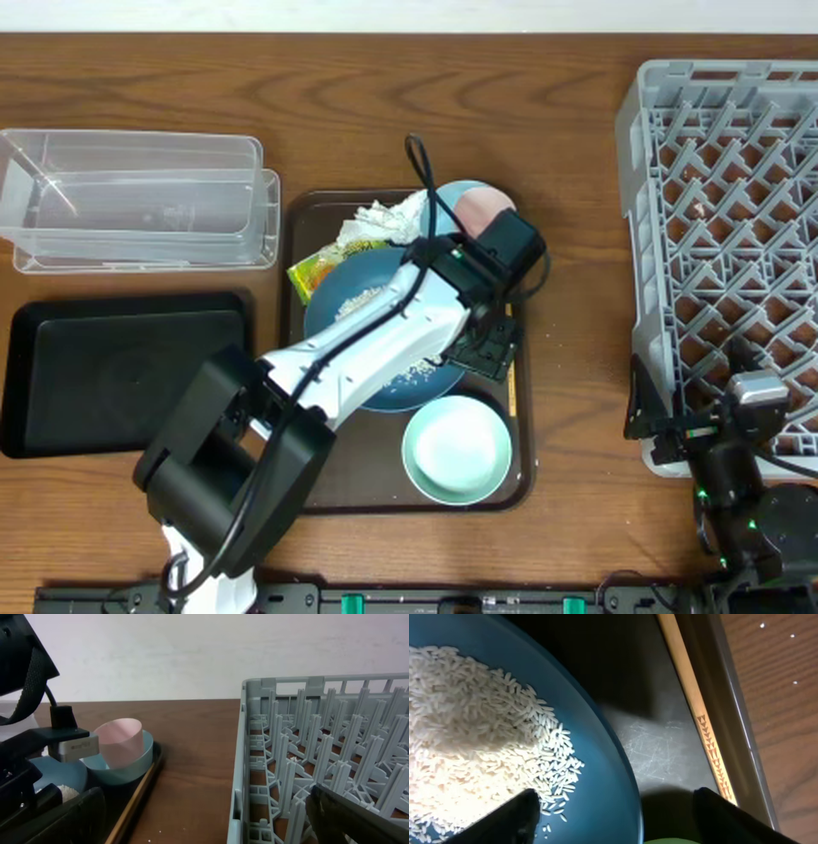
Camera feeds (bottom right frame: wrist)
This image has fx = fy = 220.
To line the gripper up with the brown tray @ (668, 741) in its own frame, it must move 0.4 centimeters up.
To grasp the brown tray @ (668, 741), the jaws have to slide right.
